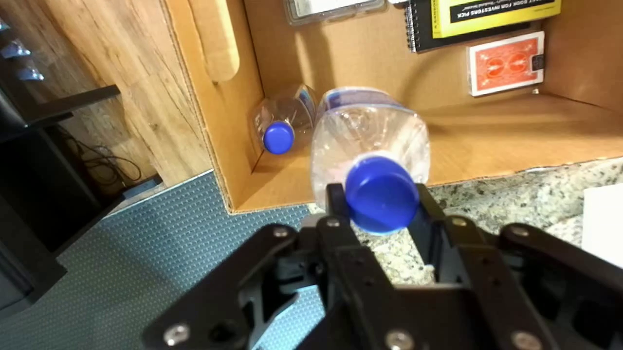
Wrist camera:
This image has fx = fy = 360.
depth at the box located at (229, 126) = 33.4 centimetres
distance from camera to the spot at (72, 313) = 182.5 centimetres
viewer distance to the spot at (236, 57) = 30.7 centimetres
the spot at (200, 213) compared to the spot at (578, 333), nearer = the spot at (578, 333)
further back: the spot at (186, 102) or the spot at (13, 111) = the spot at (186, 102)
